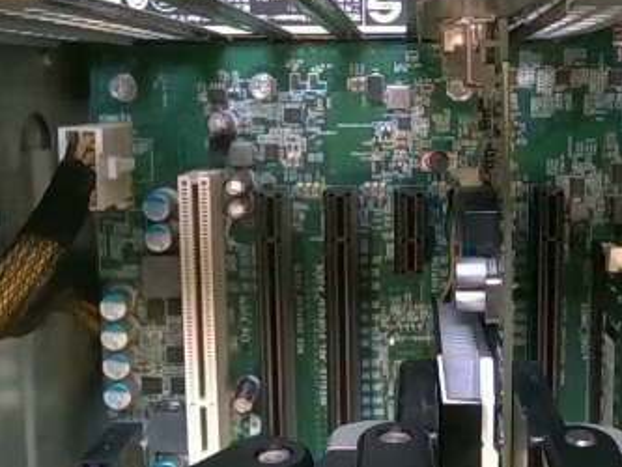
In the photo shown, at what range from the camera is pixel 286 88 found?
21.9 centimetres

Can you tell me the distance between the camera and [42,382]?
22.2 cm

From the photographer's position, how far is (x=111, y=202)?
0.706ft

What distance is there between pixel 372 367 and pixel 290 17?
4.40 inches

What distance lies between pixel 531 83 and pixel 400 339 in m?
0.087

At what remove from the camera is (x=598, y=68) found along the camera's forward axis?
0.674 feet

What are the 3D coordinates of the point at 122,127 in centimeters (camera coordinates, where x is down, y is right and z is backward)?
(-3.1, -5.4, -22.1)

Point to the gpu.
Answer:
[467,340]

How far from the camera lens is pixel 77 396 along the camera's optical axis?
0.780 ft

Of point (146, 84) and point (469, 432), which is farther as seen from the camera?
point (146, 84)

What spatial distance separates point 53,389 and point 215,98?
3.76 inches

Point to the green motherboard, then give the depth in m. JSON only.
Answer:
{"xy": [340, 133], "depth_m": 0.219}

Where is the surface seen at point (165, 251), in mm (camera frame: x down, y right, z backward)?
(5, -43, -230)

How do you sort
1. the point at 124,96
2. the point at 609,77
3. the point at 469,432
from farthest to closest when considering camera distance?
the point at 124,96 → the point at 609,77 → the point at 469,432

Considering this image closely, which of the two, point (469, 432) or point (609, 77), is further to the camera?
point (609, 77)

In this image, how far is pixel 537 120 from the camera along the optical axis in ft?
0.692

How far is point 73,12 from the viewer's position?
13.7 centimetres

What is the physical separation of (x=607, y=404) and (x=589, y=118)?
0.089 metres

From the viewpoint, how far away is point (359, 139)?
0.717 feet
